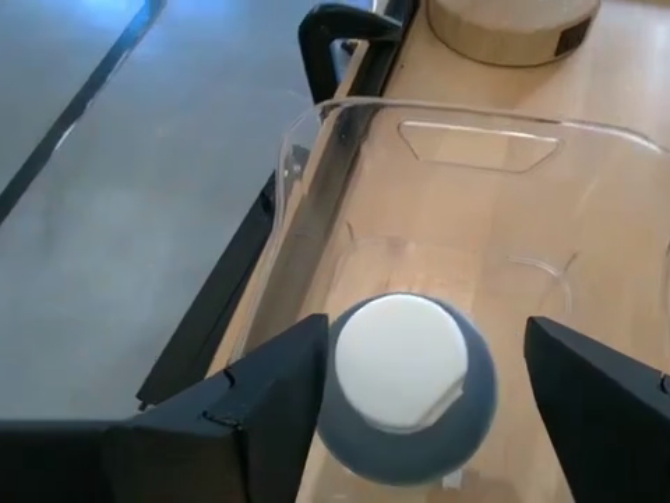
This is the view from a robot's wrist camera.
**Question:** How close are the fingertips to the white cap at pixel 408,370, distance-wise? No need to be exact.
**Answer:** 0.02 m

